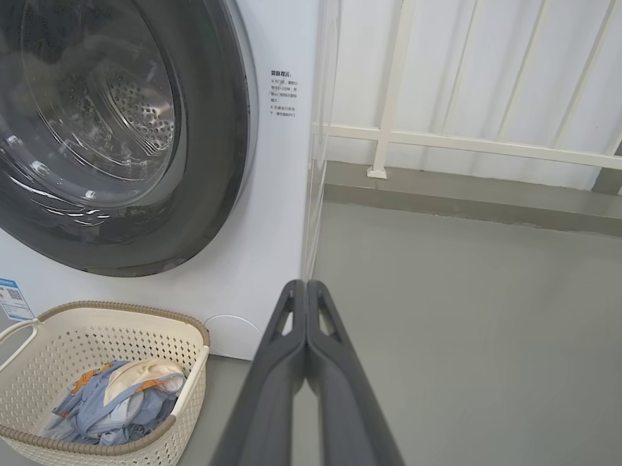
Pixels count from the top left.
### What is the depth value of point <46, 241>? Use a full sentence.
Along the camera's viewing axis, point <46, 241> is 0.466 m out.

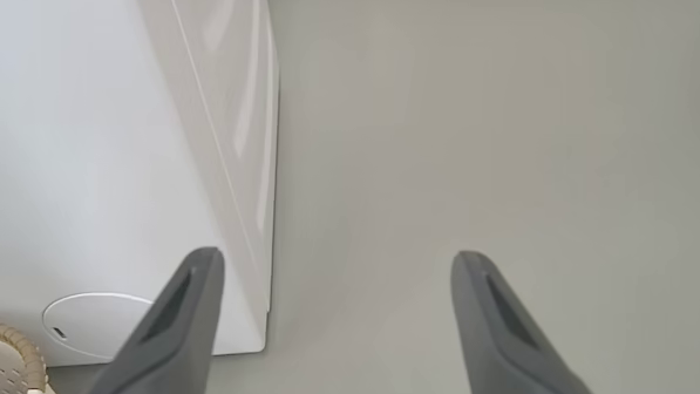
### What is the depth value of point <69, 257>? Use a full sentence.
Along the camera's viewing axis, point <69, 257> is 0.357 m out.

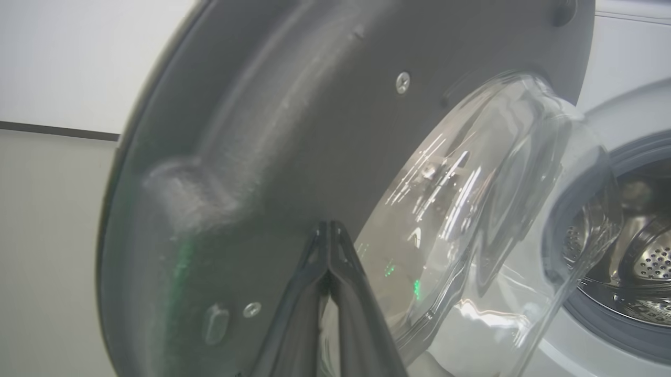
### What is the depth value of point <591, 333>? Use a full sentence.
Along the camera's viewing axis, point <591, 333> is 0.371 m out.

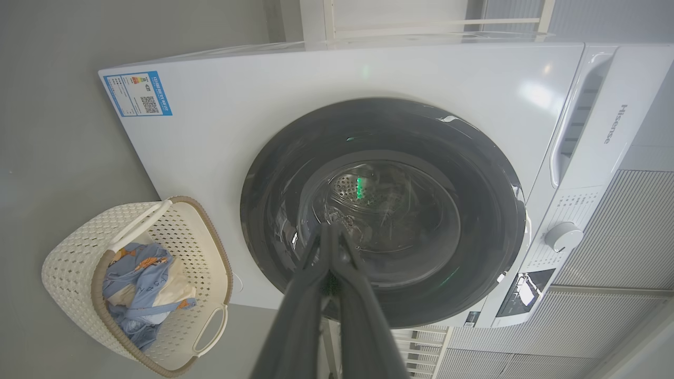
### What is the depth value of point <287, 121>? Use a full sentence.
Along the camera's viewing axis, point <287, 121> is 0.379 m out.

